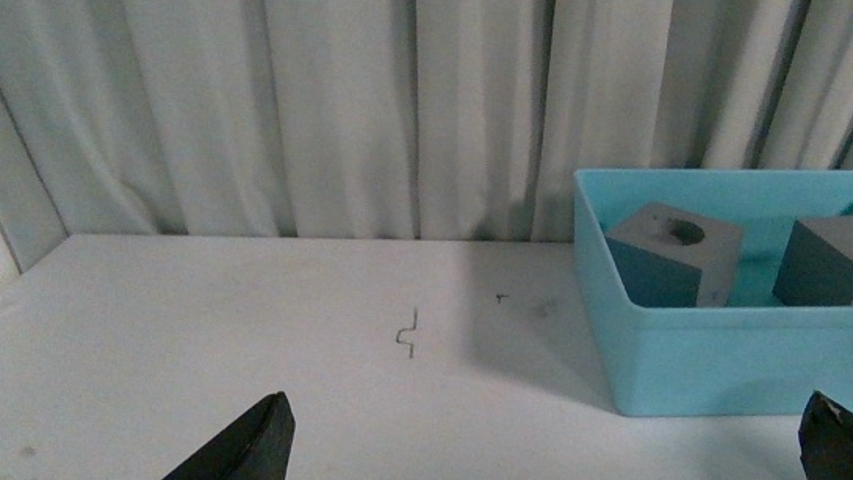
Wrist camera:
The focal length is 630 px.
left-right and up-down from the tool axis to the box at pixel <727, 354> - 16.1 centimetres to the right, 19.2 centimetres down
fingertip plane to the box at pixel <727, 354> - 25.9 centimetres
